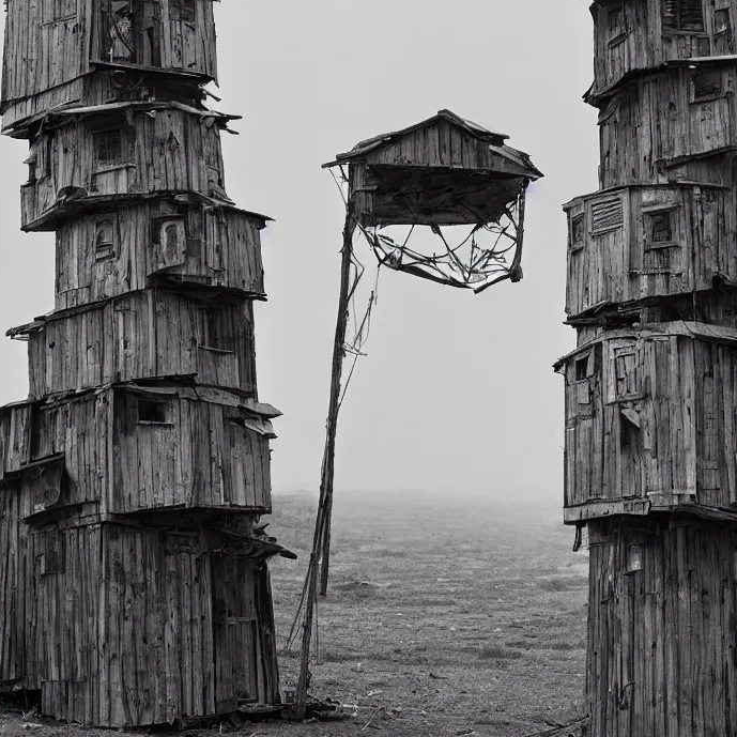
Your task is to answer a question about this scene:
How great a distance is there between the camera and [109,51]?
30088mm

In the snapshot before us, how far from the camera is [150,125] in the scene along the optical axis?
2919cm

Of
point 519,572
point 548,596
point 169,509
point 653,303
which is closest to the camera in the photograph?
point 653,303

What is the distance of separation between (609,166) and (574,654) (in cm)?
1816

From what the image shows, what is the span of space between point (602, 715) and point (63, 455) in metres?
13.8

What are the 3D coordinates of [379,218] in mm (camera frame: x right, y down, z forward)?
(263, -3620, 29371)

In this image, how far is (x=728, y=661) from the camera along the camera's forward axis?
846 inches

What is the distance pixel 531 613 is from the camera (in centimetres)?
4779

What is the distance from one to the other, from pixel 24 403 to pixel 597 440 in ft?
48.3

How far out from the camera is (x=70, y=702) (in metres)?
27.6

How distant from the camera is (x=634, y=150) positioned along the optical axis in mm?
24570

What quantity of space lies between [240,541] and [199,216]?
772 centimetres

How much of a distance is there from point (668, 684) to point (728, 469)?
4.02m

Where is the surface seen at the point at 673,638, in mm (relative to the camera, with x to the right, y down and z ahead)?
(5485, 4850, 21470)

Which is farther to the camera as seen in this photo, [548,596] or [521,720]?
[548,596]

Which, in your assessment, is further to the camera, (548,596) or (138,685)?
(548,596)

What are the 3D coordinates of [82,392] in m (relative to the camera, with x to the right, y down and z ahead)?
(-6.67, 0.56, 28.45)

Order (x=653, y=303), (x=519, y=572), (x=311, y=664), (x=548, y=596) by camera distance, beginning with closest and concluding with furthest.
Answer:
(x=653, y=303) < (x=311, y=664) < (x=548, y=596) < (x=519, y=572)

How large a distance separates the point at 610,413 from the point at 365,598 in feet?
99.1

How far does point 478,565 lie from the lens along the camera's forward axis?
68.7 meters

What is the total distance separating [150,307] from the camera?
2819cm

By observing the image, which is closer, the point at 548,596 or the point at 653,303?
the point at 653,303

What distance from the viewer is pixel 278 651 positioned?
39.1 m
